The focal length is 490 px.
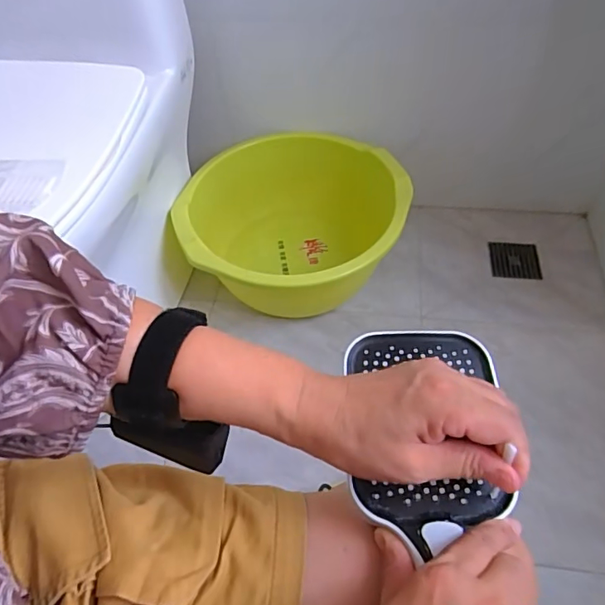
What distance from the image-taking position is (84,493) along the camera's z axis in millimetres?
306

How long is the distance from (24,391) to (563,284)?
982 mm

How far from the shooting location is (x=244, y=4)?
3.331ft

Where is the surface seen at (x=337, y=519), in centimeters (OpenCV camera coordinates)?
(2.2, 13.3, 30.0)

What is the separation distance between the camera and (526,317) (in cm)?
92.1

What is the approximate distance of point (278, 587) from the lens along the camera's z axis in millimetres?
275

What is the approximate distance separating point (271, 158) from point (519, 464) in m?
0.881

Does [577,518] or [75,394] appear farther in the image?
[577,518]

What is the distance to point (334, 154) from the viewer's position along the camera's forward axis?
99.6cm

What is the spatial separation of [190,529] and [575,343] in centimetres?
81.7

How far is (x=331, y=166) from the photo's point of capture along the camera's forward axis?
100.9 cm

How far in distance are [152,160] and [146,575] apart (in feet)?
2.040

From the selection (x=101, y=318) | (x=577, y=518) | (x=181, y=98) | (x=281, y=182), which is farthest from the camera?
(x=281, y=182)

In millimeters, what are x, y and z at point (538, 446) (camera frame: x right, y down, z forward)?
(372, 227, 774)

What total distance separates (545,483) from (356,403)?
0.635m

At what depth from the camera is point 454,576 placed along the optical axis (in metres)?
0.219

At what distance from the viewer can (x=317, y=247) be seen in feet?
3.377

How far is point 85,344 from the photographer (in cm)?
24.4

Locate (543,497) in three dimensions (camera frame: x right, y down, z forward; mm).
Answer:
(356, 289, 724)

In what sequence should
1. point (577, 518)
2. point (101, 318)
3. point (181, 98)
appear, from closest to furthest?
point (101, 318) → point (577, 518) → point (181, 98)

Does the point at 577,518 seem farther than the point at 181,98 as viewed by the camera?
No

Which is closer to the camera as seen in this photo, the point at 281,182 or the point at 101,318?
the point at 101,318

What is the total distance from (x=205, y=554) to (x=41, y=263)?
0.183m
